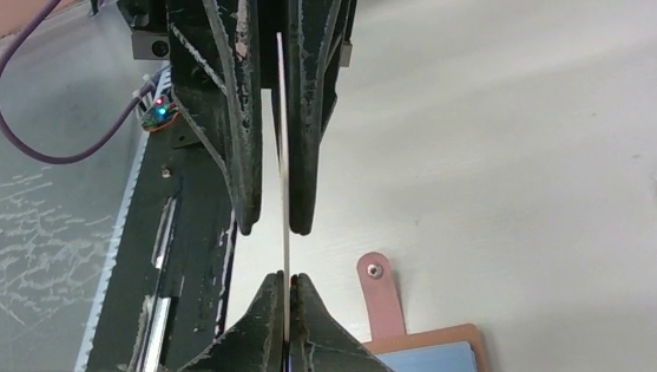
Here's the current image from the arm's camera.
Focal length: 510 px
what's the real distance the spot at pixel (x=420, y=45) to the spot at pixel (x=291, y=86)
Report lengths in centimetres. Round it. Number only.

36

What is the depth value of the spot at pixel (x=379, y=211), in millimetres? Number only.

372

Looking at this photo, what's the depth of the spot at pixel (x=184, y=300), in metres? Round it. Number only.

0.38

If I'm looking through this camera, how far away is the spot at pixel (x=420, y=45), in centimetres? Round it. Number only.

46

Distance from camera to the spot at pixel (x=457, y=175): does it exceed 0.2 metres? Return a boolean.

true

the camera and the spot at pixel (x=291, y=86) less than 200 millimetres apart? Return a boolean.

true

